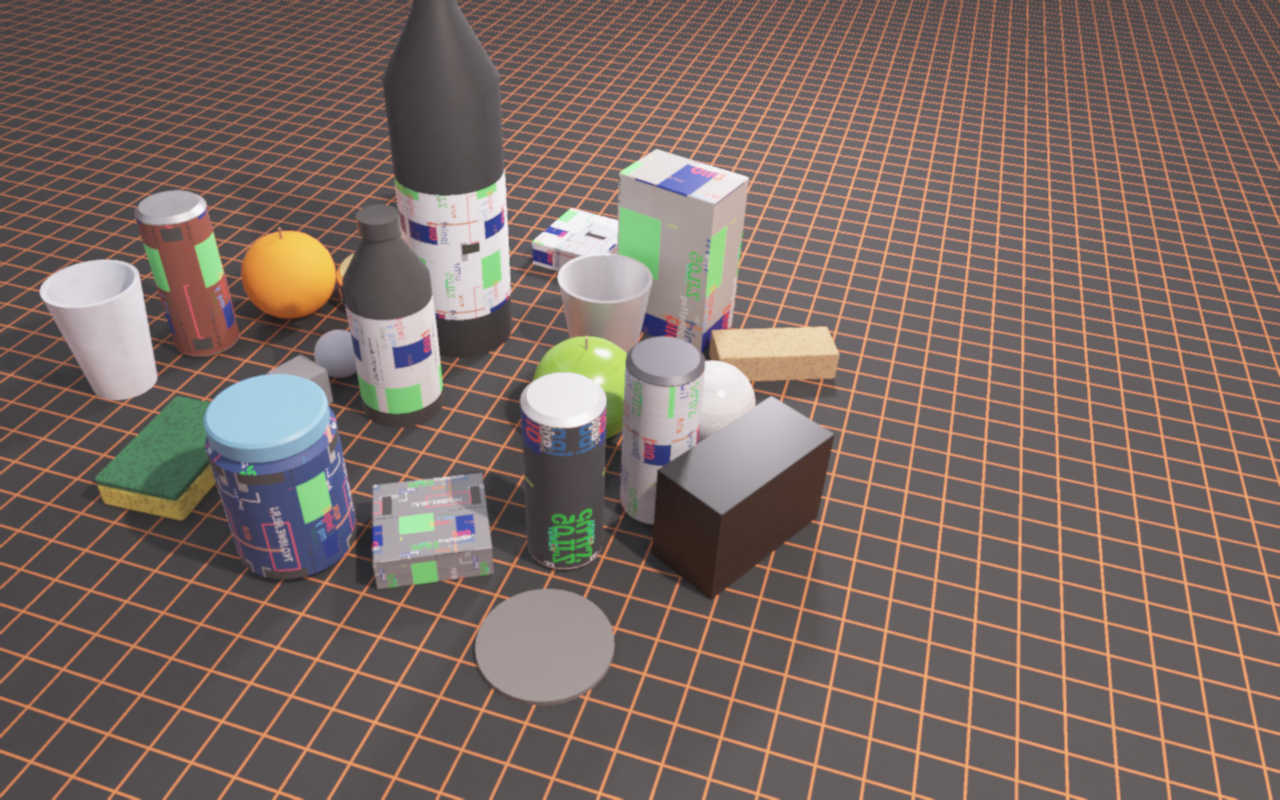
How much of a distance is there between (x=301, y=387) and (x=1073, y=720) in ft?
1.71

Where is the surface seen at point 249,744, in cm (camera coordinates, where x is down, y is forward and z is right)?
(19.7, 56.7, -22.3)

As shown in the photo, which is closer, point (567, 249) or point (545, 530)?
point (545, 530)

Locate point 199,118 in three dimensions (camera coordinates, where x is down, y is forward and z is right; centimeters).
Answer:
(-35.1, 123.8, -55.0)

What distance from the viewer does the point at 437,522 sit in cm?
67.2

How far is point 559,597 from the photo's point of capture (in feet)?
2.15

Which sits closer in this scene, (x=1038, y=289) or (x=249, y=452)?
(x=249, y=452)

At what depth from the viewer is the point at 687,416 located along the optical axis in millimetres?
654

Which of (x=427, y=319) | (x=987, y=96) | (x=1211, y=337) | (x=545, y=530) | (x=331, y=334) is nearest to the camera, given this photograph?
(x=545, y=530)

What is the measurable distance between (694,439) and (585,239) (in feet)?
1.22

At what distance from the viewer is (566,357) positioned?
744 mm

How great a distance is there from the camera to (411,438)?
2.557ft

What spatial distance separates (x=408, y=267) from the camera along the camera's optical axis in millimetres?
721

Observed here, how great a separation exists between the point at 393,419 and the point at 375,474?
2.19 inches

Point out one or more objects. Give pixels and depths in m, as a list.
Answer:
- can (188,272): 0.798 m
- block (739,495): 0.627 m

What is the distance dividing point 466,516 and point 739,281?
1.388 ft

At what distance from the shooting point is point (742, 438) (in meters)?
0.67

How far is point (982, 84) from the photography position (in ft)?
4.71
